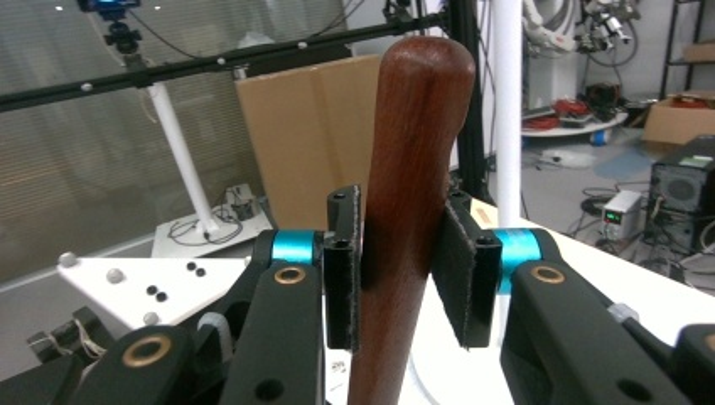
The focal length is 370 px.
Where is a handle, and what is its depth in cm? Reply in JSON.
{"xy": [417, 127], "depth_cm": 8.2}
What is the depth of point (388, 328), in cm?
10.9
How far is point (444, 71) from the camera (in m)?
0.08
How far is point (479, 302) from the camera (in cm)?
8.0
